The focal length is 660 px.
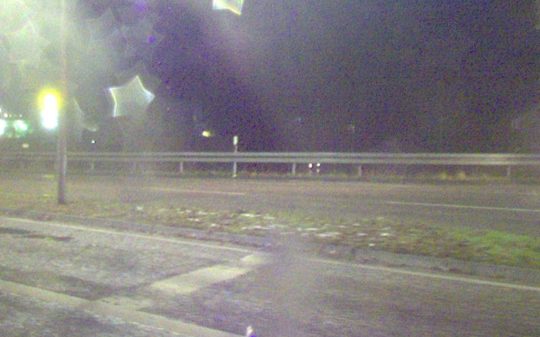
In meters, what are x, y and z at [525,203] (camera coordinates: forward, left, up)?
(12.60, -4.48, -0.58)

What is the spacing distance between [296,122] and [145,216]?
650 inches

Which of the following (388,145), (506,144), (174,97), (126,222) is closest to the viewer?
(126,222)

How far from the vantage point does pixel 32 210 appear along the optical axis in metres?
10.8

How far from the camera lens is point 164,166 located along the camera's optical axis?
25892mm

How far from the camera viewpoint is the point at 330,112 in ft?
89.0

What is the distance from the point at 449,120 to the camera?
24.6 meters

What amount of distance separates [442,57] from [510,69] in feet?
143

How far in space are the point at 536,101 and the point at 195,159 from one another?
43.6 ft

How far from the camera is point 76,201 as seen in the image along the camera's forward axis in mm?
12293

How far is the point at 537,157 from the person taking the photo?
749 inches

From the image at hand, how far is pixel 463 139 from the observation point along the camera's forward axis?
23606 mm

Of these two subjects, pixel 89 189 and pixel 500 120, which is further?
pixel 500 120

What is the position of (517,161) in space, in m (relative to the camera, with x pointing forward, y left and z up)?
(19.13, -6.63, 0.22)

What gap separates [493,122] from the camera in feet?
80.0

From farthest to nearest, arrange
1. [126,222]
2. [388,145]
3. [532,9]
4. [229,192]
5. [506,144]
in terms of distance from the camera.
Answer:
[388,145] → [506,144] → [229,192] → [126,222] → [532,9]

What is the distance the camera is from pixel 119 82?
143ft

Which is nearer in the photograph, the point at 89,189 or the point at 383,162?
the point at 89,189

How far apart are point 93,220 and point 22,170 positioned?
76.4 feet

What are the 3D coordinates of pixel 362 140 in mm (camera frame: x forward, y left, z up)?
(23513, -3119, 961)

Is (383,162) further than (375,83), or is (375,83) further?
(375,83)

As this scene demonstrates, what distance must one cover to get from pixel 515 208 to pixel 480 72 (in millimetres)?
57366

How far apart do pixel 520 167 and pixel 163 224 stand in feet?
49.7
